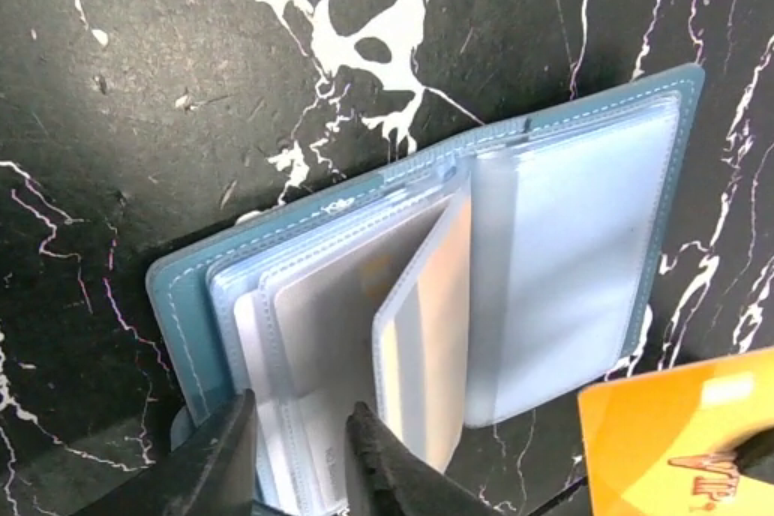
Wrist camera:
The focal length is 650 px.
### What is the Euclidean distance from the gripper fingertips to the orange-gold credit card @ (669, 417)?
7.8 centimeters

